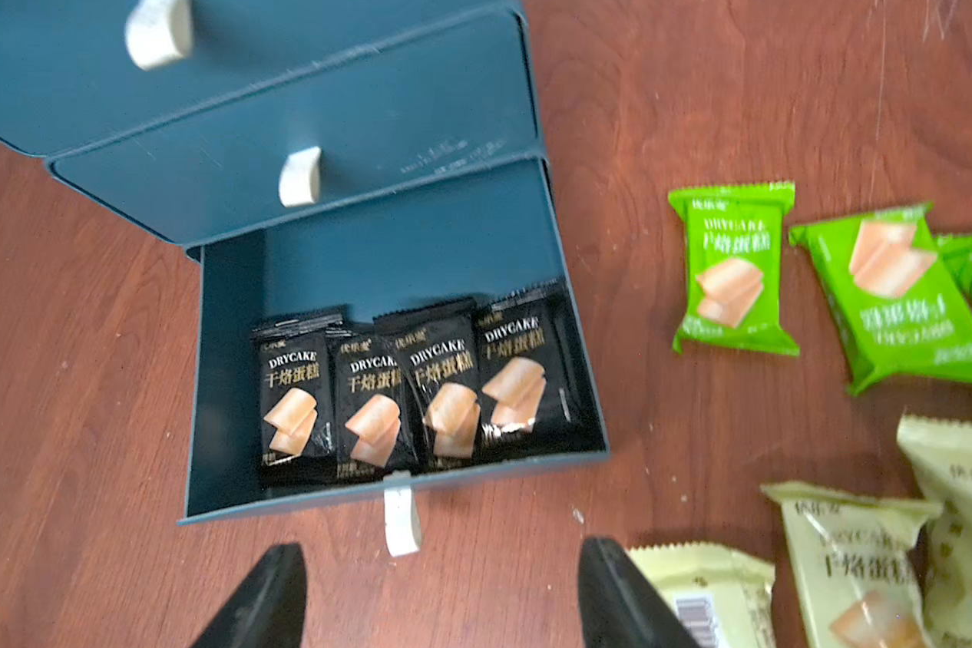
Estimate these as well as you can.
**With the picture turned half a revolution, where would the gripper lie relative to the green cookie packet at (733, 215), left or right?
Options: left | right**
right

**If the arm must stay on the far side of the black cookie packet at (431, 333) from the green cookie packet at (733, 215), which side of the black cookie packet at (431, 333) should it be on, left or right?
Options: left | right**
left

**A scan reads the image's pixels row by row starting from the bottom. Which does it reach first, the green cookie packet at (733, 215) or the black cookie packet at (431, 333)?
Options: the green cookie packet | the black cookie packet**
the black cookie packet

